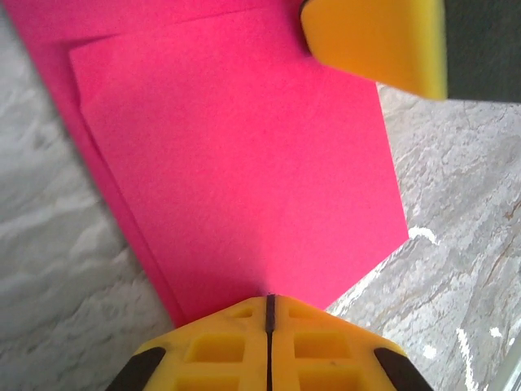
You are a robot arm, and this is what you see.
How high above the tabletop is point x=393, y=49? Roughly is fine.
0.03 metres
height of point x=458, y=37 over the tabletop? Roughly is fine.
0.04 metres
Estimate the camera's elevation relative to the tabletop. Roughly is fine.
0.08 metres
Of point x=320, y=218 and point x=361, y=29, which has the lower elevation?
point x=320, y=218
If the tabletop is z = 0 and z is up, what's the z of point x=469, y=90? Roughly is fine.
0.04 metres
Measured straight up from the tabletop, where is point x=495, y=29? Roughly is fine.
0.05 metres
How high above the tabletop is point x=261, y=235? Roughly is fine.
0.00 metres
